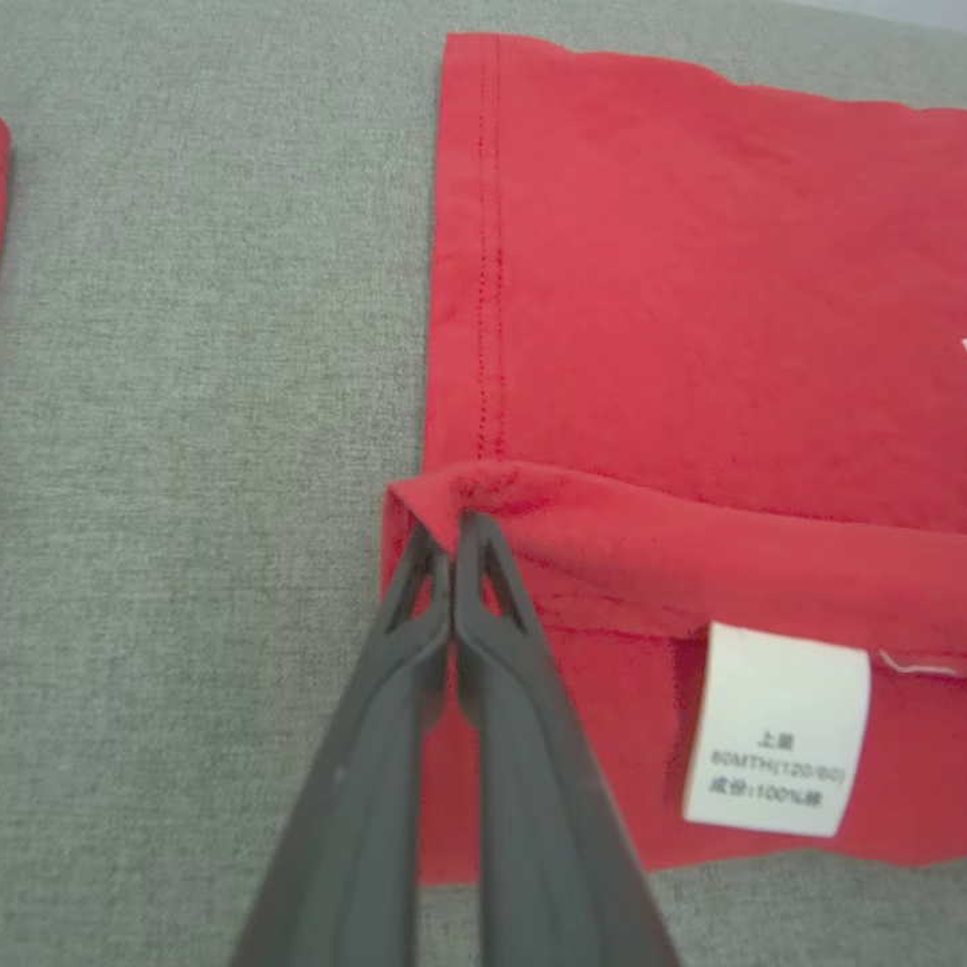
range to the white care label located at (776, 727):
10 cm
